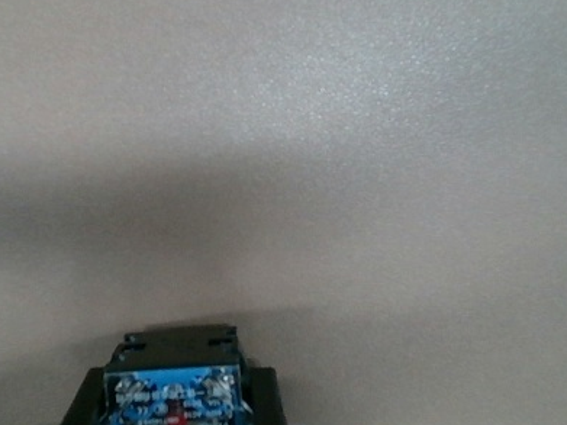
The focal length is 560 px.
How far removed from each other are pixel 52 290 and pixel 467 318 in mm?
120

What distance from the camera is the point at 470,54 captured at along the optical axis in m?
0.160

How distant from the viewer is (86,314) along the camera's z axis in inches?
6.27

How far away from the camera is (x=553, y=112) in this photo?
0.164 meters

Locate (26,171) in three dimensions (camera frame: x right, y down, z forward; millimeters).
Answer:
(-73, -12, 153)

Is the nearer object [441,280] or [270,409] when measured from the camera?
[270,409]

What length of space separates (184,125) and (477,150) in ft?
0.271

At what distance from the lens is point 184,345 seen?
149mm

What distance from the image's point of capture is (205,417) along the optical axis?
0.136 m

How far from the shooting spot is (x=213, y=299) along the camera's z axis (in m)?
0.162

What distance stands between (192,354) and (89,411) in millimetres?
28

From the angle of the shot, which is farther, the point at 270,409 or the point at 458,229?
the point at 458,229

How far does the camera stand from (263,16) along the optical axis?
15.4 cm

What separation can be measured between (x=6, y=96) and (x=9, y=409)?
93 millimetres

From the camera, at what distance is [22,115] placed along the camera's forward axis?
151 millimetres

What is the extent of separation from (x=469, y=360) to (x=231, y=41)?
0.114 metres

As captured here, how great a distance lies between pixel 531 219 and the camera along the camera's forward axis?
0.168 metres

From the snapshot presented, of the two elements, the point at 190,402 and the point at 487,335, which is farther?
the point at 487,335

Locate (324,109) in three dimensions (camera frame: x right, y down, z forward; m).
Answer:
(0.011, -0.029, 0.158)

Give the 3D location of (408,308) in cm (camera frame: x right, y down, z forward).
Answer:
(3.5, 2.7, 16.8)
